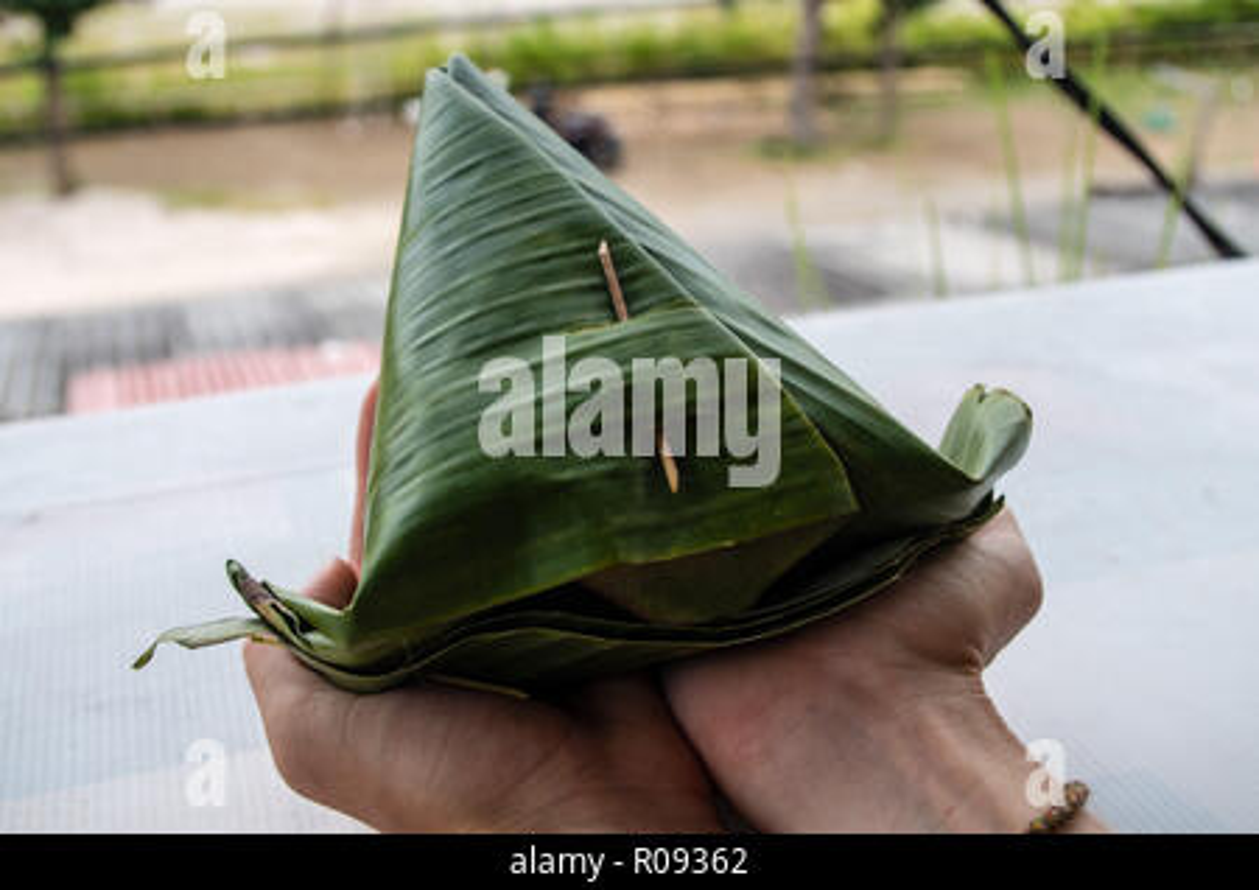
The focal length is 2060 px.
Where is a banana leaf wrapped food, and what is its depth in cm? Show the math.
Position in the image: (608, 510)
Endpoints: (381, 401), (994, 510)
Apparent span = sqrt((994 - 381)**2 + (510 - 401)**2) = 623 px
True span ~ 14.3 cm
Distance = focal length * true span / apparent span = 2060 * 14.3 / 623 = 47.3 cm
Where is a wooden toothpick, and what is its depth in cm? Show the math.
Position in the image: (625, 317)
Endpoints: (600, 242), (675, 493)
Apparent span = sqrt((675 - 600)**2 + (493 - 242)**2) = 262 px
True span ~ 5.7 cm
Distance = focal length * true span / apparent span = 2060 * 5.7 / 262 = 44.8 cm
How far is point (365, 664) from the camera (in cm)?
47.3
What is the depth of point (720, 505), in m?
0.45
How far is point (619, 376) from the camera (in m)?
0.45
